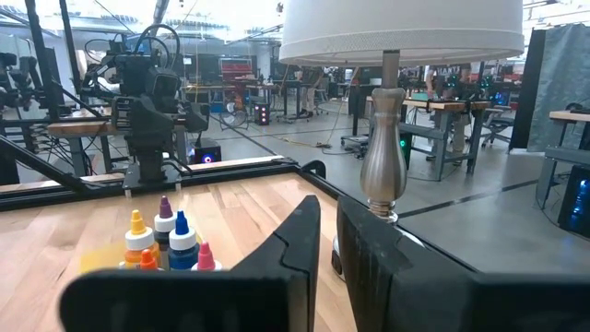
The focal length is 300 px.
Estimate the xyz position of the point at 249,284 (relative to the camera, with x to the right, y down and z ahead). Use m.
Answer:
(-0.006, 0.014, 0.035)

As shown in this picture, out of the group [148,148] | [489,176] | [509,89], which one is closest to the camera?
[148,148]

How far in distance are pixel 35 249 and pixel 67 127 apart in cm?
161.1

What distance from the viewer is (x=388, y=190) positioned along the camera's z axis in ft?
1.256

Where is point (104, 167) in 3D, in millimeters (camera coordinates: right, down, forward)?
(-1674, 12, 2587)

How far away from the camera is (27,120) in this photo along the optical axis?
6.208 feet

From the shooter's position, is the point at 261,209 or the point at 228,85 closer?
the point at 261,209

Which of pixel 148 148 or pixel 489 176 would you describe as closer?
pixel 148 148

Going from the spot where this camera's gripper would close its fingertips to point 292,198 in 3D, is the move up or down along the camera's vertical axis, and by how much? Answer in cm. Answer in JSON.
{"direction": "down", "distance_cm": 5.7}

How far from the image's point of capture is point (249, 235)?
524 mm

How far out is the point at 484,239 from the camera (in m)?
2.601

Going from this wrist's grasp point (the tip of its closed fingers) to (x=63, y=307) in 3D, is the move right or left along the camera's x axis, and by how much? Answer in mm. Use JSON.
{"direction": "left", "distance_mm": 39}

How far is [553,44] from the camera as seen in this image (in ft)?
13.901

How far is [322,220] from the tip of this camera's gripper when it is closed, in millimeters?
482

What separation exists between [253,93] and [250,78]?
29.6 cm

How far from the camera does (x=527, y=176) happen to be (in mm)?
4126

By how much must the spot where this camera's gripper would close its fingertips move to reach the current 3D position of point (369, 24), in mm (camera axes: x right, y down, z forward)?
(50, -137, 140)

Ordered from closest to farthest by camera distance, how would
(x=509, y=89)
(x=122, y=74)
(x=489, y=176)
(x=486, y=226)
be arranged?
(x=122, y=74) < (x=486, y=226) < (x=489, y=176) < (x=509, y=89)

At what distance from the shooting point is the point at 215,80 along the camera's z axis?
565.9 centimetres

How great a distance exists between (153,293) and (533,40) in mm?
5842

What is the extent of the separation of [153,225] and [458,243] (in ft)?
8.640

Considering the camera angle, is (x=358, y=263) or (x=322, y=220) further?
(x=322, y=220)

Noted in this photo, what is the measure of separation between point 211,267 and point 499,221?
3.412m

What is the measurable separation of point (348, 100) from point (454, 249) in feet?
14.400

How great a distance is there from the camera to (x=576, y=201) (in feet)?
9.394

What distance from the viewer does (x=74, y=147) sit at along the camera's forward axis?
177.6 cm

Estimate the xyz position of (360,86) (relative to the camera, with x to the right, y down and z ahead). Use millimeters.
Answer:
(1128, -1396, 5230)
